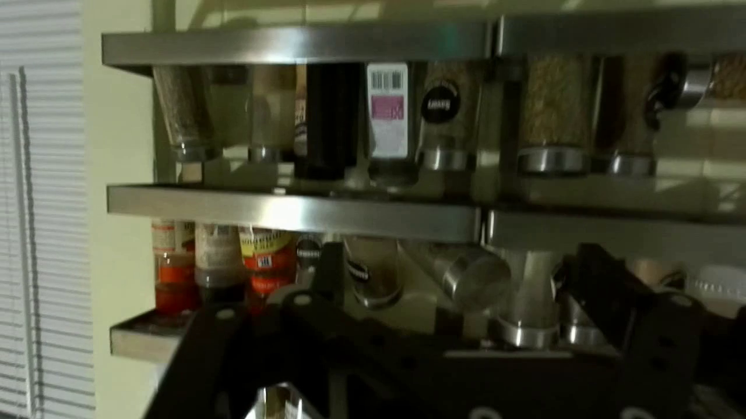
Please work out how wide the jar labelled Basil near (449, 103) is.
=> 3.9 cm
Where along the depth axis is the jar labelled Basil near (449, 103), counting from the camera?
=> 28.8 cm
